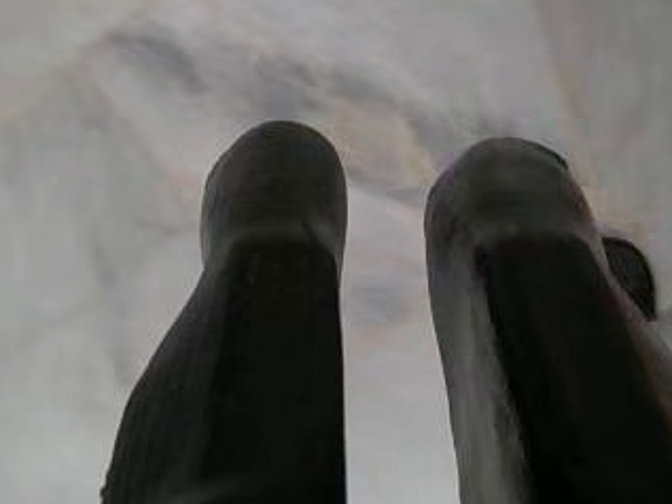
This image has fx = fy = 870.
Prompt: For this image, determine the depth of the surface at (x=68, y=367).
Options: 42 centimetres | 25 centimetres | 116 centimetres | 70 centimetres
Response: 70 centimetres

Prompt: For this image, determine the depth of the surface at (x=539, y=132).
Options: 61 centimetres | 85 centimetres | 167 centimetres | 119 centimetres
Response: 61 centimetres

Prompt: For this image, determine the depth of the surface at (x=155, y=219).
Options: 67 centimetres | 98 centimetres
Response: 67 centimetres

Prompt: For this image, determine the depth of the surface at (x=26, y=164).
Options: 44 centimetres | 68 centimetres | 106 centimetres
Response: 68 centimetres

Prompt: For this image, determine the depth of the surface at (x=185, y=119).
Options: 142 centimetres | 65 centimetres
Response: 65 centimetres

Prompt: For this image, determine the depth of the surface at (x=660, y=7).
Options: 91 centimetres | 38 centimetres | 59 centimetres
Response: 59 centimetres

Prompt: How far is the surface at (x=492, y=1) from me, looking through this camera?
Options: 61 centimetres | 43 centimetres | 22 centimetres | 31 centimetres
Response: 61 centimetres

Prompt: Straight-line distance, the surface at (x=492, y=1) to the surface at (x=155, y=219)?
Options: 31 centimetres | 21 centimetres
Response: 31 centimetres

